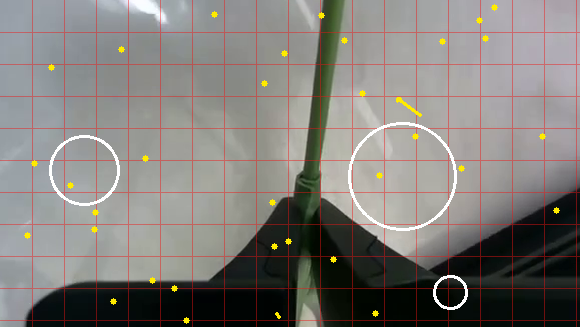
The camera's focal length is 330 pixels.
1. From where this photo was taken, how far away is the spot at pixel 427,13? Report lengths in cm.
12.3
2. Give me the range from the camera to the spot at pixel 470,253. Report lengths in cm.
19.4
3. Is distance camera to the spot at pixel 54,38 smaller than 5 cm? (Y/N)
N
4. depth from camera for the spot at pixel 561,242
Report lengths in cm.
18.6
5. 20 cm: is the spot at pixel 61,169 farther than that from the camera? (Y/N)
N
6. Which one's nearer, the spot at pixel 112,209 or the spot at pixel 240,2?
spot at pixel 240,2
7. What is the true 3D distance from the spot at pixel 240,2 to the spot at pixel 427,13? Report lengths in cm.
7.0
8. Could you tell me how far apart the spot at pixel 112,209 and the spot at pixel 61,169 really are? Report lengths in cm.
2.7
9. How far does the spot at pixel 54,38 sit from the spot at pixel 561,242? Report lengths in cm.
26.0
